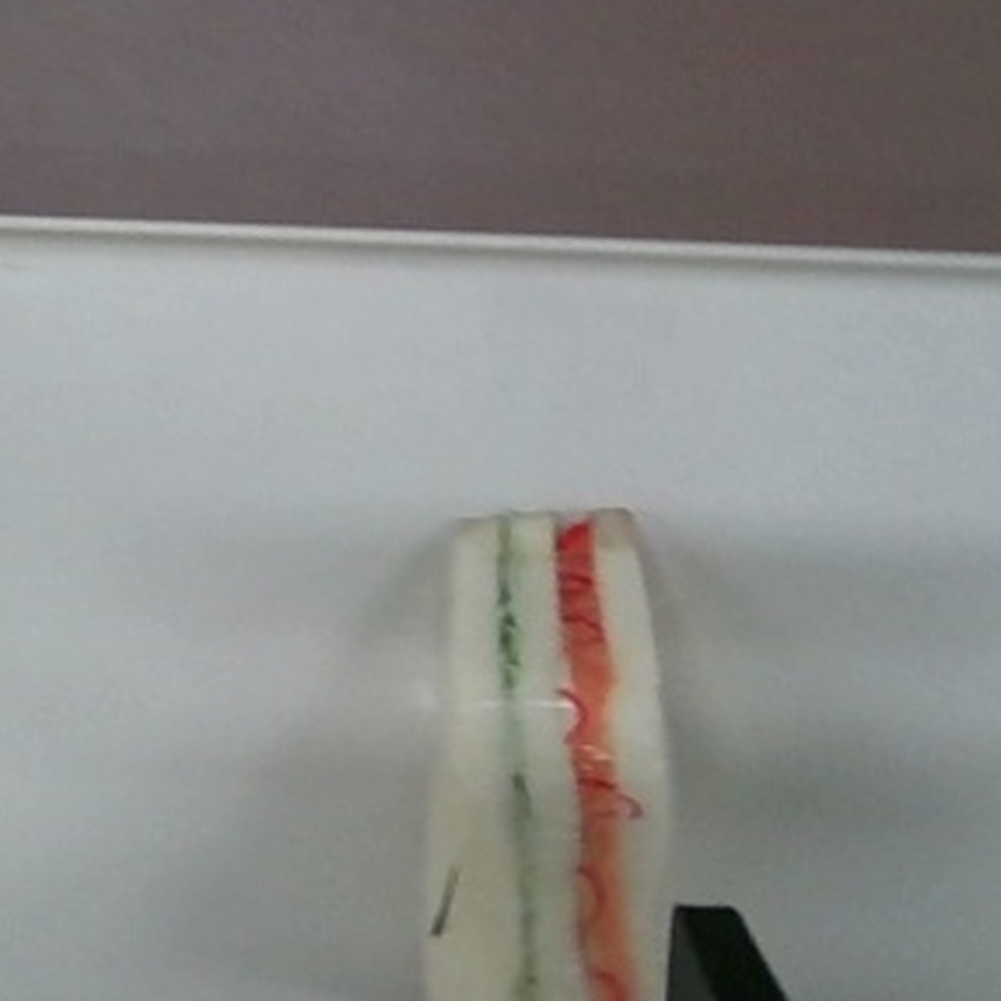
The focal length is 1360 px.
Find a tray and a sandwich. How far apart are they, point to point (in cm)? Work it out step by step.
Tray: pixel (124, 575), depth: about 37.9 cm
Sandwich: pixel (547, 806), depth: about 32.5 cm
Difference in the image plane: about 12.3 cm
Depth difference = 37.9 - 32.5 = 5.4 cm
Total distance = sqrt(difference in the image plane^2 + depth difference^2) = sqrt(12.3^2 + 5.4^2) = 13.4 cm
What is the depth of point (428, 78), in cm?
35.7
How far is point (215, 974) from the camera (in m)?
0.396
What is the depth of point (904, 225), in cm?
35.8
